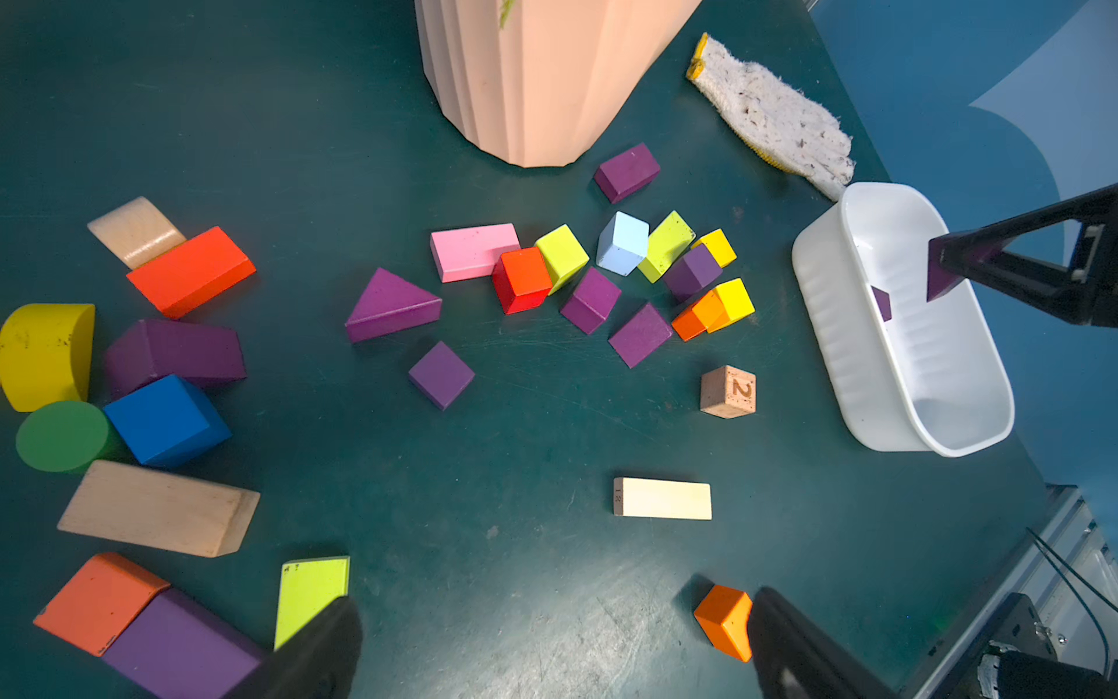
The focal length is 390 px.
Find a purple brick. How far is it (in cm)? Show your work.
Position in the image: (646, 331)
Edges: (618, 354), (661, 317)
Span in pixels = √((661 - 618)² + (354 - 317)²) = 57 px
Real span ≈ 4.1 cm
Depth = focal length · real span / span in pixels = 390 · 4.1 / 57 = 28.1 cm
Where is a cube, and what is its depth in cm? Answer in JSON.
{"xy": [169, 423], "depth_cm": 18.2}
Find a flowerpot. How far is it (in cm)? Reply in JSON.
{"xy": [533, 83], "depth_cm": 23.5}
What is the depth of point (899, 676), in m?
0.337
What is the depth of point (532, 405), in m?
0.275
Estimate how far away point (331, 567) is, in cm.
20.3
